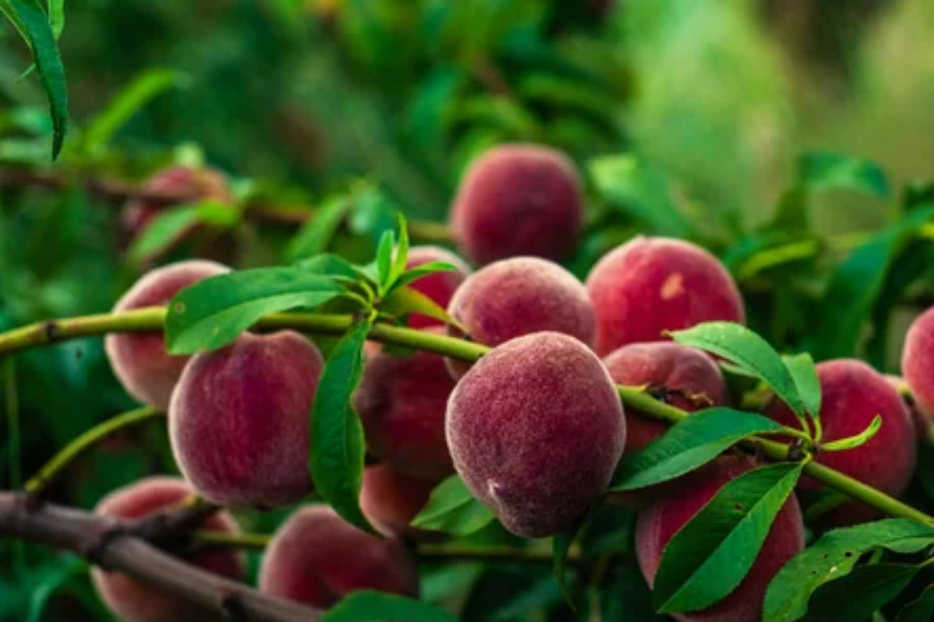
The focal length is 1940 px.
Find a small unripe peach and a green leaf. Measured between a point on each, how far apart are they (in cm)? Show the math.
Small unripe peach: pixel (536, 431), depth ≈ 58.5 cm
Green leaf: pixel (340, 429), depth ≈ 62.3 cm
Offset across the image ≈ 6.4 cm
Depth offset = 62.3 - 58.5 = 3.8 cm
Straight-line distance = √(offset across the image² + depth offset²) = √(6.4² + 3.8²) = 7.4 cm
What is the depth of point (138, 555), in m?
0.687
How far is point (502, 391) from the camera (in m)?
0.589
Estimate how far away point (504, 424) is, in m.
0.587
